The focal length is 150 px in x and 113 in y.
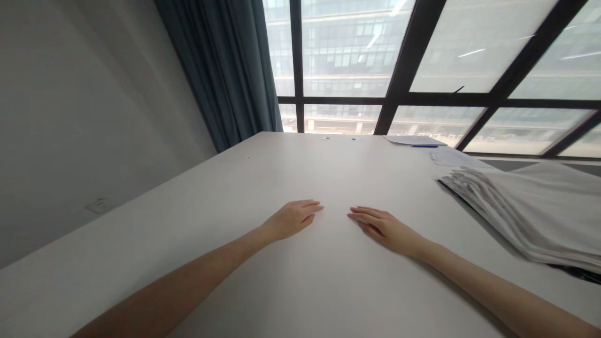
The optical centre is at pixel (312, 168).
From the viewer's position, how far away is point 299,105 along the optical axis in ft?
4.467

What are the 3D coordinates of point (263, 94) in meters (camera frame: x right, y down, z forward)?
(-0.391, -0.783, 1.165)

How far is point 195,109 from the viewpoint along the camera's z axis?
118.7cm

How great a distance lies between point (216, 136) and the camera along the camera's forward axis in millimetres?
1354

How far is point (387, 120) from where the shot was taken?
1331 mm

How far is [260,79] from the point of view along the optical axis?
1.108 m

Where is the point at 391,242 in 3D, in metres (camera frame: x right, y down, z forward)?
(0.148, 0.182, 0.273)

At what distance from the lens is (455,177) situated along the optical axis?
0.449 metres

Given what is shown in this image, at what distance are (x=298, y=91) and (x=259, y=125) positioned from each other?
0.506 metres

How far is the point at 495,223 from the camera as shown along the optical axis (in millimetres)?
315

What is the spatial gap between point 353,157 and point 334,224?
1.468 feet

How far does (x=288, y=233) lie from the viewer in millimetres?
288

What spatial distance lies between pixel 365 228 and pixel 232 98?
4.859 ft

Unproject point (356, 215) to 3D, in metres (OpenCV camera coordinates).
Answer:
(0.101, 0.141, 0.336)

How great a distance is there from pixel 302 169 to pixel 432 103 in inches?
56.59

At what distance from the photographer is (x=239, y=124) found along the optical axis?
1.308 metres
